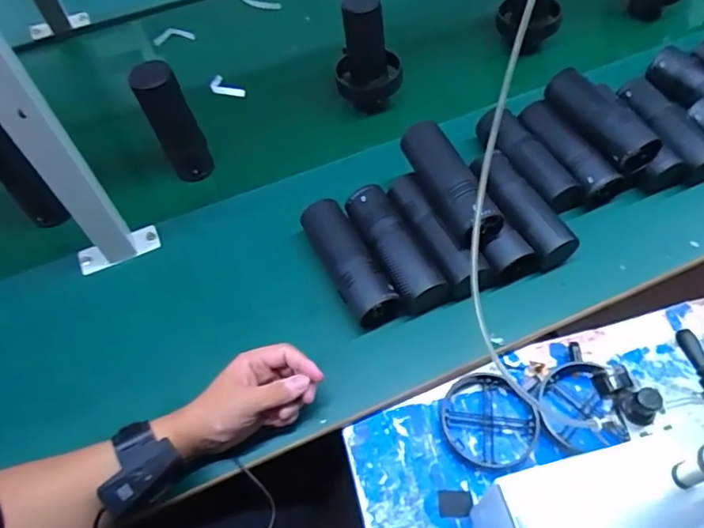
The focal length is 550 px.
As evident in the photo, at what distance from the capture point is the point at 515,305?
65.0 cm

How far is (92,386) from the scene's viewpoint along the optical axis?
698mm

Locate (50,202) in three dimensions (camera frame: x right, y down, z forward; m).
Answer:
(-0.379, -0.077, 0.688)

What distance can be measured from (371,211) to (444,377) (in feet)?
0.700

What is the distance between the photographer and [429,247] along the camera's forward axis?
2.082 feet

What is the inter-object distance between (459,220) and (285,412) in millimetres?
277

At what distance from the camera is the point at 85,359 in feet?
2.301

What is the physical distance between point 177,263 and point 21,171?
0.206 metres

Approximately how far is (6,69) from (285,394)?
1.227 feet

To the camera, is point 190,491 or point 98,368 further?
point 98,368

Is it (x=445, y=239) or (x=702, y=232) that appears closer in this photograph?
(x=445, y=239)

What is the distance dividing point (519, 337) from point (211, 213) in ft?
1.378

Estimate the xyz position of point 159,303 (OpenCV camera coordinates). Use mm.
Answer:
(-253, 53, 721)

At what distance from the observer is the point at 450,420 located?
0.580 metres

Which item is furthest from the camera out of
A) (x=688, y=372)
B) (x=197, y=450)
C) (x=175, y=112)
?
(x=175, y=112)

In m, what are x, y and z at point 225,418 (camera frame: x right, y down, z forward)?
(-0.119, 0.145, 0.515)

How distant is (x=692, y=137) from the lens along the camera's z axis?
748 millimetres

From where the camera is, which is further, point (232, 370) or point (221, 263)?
point (221, 263)

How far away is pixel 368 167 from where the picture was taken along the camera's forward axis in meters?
0.756

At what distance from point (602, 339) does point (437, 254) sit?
0.219 meters

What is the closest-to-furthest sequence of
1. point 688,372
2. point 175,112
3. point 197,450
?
point 197,450, point 688,372, point 175,112

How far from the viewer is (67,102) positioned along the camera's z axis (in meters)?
0.889

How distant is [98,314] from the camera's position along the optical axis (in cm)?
70.5
